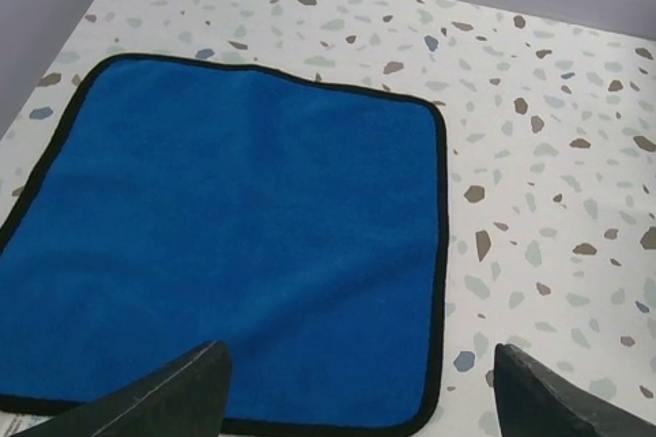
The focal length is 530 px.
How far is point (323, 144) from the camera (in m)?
0.402
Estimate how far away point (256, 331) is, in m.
0.318
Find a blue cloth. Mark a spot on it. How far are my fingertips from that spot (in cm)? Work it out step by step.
Where the fingertips would meet: pixel (360, 356), depth ~ 14.8 cm
Blue cloth: pixel (255, 208), depth ~ 36.3 cm
Forward = object depth - fingertip depth = 36.3 - 14.8 = 21.5 cm
Right of the fingertips ~ -8.4 cm
Down from the fingertips ~ -6.5 cm
Total distance = sqrt(forward**2 + right**2 + down**2) = sqrt(21.5**2 + (-8.4)**2 + (-6.5)**2) = 24.0 cm
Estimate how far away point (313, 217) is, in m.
0.367
